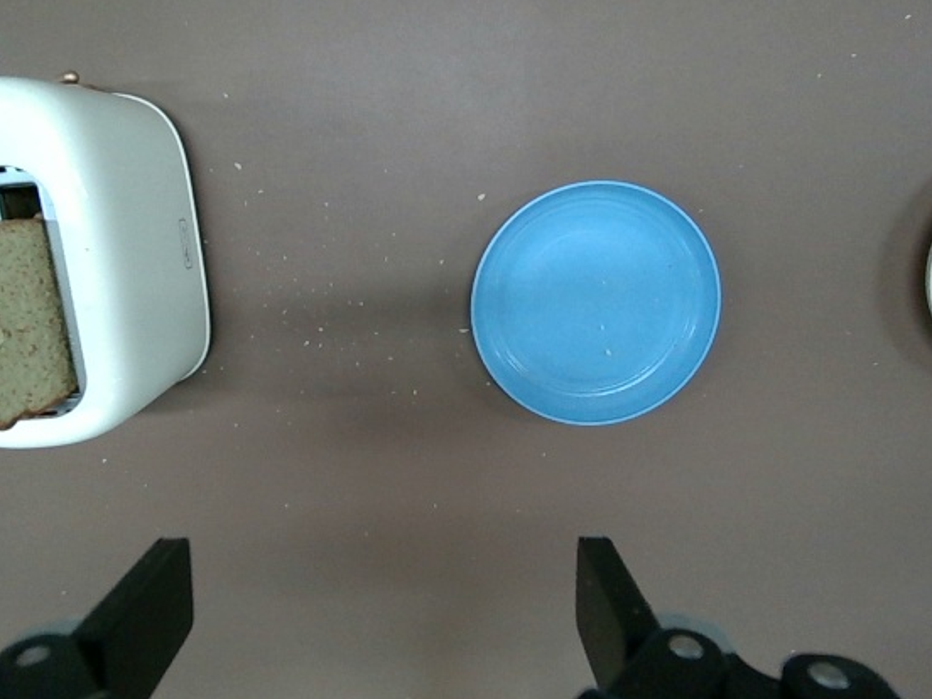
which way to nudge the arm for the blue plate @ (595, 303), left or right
Right

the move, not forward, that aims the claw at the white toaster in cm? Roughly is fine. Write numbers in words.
Left: eighteen centimetres, then up: seven centimetres

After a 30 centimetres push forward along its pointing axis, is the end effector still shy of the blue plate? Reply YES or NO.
YES

